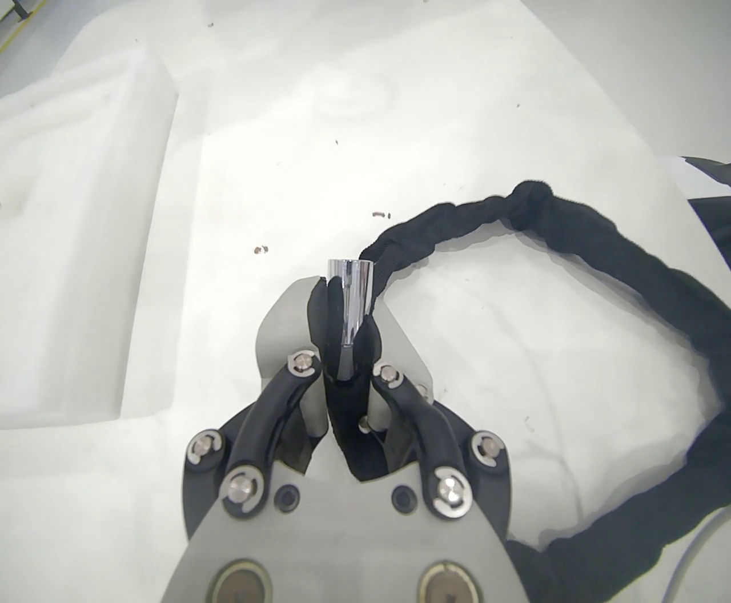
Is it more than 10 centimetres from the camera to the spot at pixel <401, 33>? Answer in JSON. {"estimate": true}
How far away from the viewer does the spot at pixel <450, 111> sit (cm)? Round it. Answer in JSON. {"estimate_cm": 21}
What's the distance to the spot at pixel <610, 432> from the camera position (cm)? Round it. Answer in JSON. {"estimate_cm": 12}
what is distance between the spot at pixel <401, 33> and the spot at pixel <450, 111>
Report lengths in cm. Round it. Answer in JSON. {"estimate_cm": 13}
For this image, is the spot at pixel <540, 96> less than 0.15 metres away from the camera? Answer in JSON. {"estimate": false}
